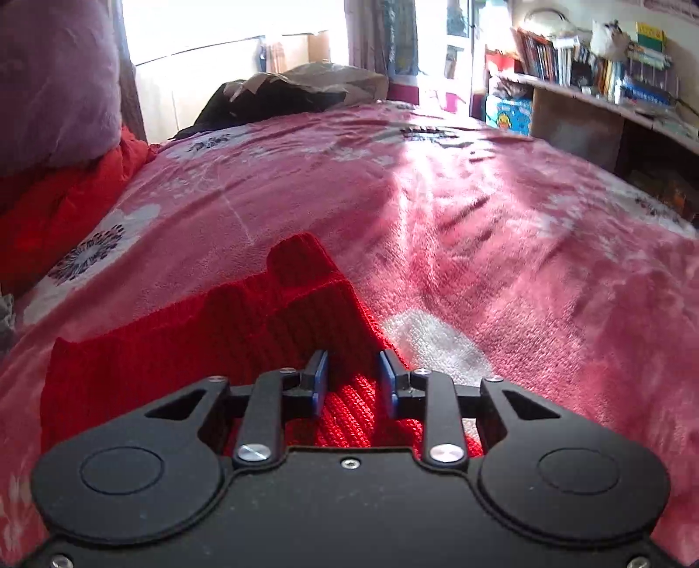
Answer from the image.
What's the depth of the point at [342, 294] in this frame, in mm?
Approximately 171 millimetres

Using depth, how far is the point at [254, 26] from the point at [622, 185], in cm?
Approximately 337.4 centimetres

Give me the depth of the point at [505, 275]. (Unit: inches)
Approximately 9.3 inches

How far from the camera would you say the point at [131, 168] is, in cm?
Approximately 49.5 centimetres

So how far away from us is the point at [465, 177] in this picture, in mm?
Approximately 383 millimetres

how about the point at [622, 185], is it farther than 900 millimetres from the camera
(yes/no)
No

